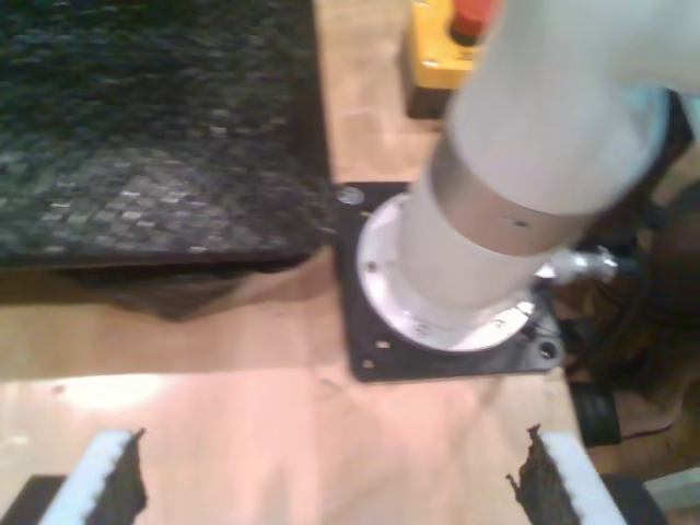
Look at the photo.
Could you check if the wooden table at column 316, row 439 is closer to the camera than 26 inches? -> yes
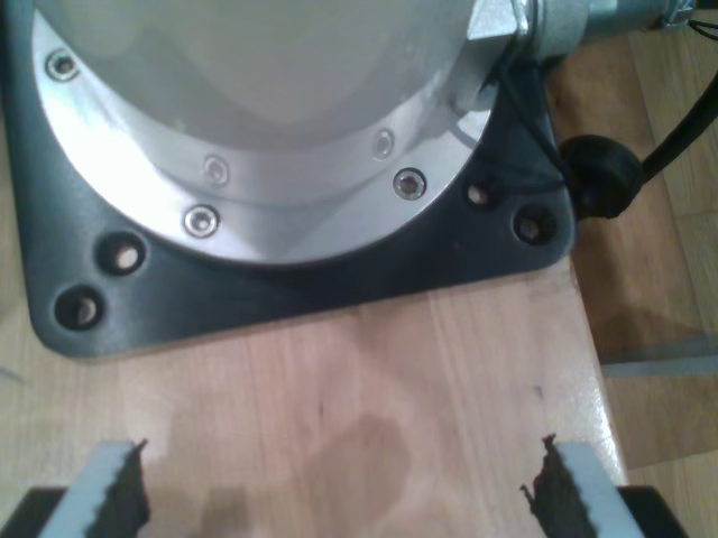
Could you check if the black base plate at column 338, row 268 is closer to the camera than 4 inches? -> no
